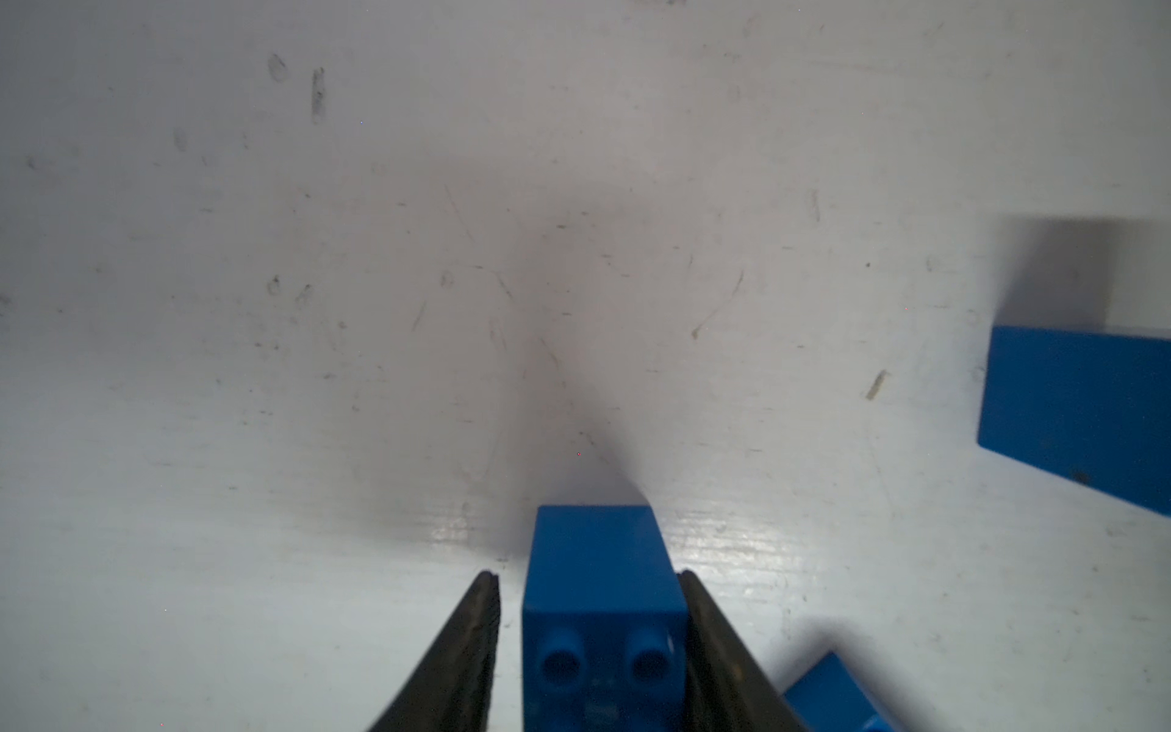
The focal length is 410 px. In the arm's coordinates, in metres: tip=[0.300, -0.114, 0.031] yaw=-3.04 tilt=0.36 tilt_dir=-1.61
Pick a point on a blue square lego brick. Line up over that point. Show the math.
Blue square lego brick: pixel (604, 616)
Spot straight below the gripper: (583, 590)
Gap right in the image ≈ 0.003 m
Gap up in the image ≈ 0.009 m, ignoring height (the point only appears below the landing spot because of the viewpoint)
Image right, in the arm's axes = (cos(yaw), sin(yaw)) = (cos(-3.04), sin(-3.04)) = (-0.995, -0.101)
Image up, in the arm's axes = (-sin(yaw), cos(yaw)) = (0.101, -0.995)
Move = gap right × image right + gap up × image up = 0.003 × (-0.995, -0.101) + 0.009 × (0.101, -0.995) = (-0.002, -0.009) m
Target = tip + move = (0.300, -0.114) + (-0.002, -0.009) = (0.298, -0.123) m
Distance to move = √((-0.002)² + (-0.009)²) = 0.009 m
Lined up already (within 0.02 m)? 0.009 < 0.02, so yes
